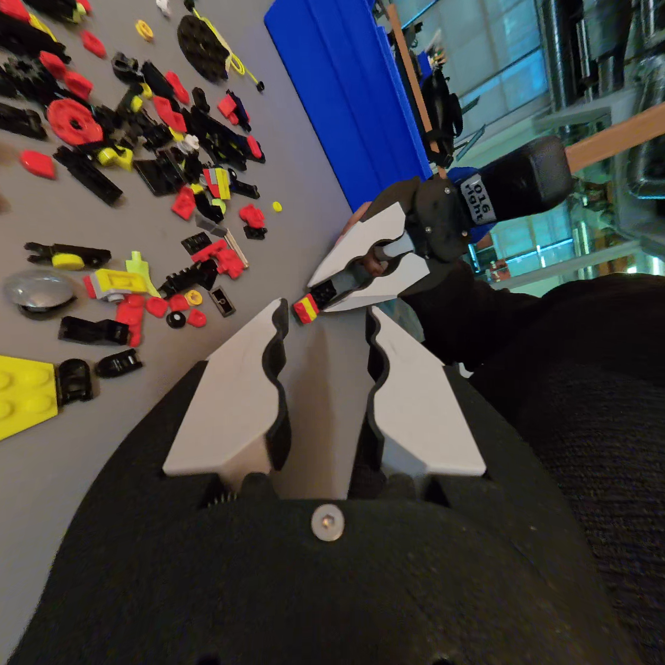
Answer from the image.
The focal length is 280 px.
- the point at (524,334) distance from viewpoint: 297 mm.
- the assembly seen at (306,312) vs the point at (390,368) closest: The point at (390,368).
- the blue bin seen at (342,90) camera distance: 314 mm.
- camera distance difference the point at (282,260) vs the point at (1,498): 141 mm.
